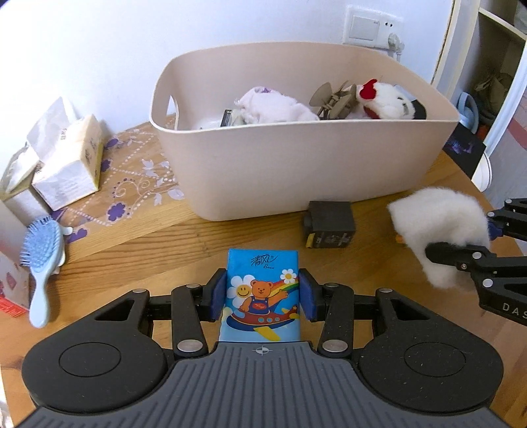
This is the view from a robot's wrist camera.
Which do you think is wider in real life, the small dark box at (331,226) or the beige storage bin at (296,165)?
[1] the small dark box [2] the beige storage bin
2

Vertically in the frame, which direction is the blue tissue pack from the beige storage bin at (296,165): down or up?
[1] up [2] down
2

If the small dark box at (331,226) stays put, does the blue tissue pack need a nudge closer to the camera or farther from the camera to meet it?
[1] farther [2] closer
1

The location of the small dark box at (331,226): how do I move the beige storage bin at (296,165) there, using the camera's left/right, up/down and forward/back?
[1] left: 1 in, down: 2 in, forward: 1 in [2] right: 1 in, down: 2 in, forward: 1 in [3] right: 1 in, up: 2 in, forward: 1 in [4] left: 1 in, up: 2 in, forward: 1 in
2

